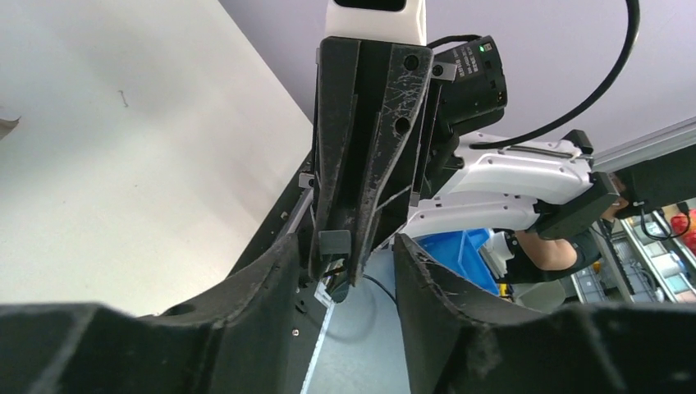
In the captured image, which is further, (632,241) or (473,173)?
(632,241)

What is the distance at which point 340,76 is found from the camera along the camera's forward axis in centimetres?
18.5

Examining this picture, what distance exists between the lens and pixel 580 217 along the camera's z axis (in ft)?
1.359

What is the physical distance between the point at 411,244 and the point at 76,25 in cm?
45.3

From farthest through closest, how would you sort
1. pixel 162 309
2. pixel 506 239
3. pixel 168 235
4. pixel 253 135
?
pixel 506 239 > pixel 253 135 > pixel 168 235 > pixel 162 309

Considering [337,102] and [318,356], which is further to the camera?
[318,356]

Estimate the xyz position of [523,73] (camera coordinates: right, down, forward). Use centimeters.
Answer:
(30.6, -22.5, 62.6)

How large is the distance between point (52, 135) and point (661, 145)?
0.885m

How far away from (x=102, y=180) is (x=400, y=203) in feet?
0.983

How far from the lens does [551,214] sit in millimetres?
433

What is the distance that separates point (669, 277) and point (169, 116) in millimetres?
4393

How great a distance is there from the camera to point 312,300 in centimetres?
51.1

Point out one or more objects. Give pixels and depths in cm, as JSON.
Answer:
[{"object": "small grey block", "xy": [335, 242], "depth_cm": 15.3}]

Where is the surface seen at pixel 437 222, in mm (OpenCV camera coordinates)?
(109, 28, 449)

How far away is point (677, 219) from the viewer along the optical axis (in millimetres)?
3486

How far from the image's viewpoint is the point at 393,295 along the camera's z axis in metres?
0.705

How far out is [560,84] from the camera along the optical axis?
62.5 cm

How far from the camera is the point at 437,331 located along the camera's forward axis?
0.251 feet
